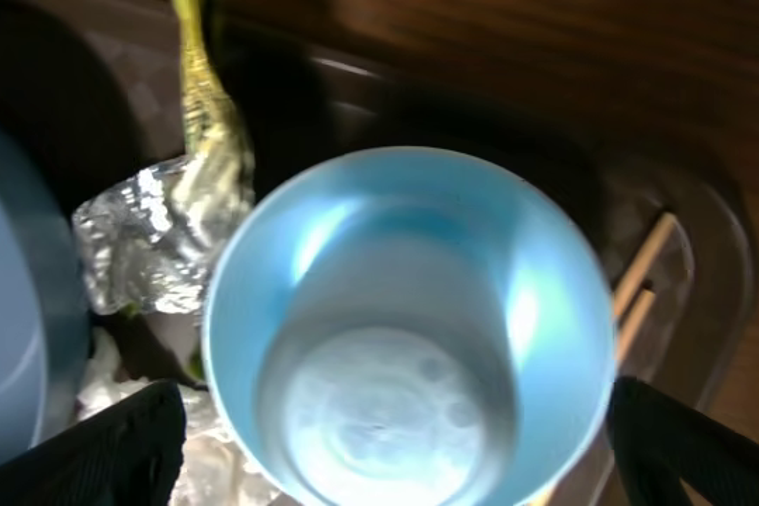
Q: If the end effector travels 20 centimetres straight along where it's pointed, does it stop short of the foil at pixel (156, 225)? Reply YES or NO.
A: NO.
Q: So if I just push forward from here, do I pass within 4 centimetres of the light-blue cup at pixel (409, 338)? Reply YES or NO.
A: YES.
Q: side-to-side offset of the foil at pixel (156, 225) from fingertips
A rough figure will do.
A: Maybe 9 centimetres to the left.
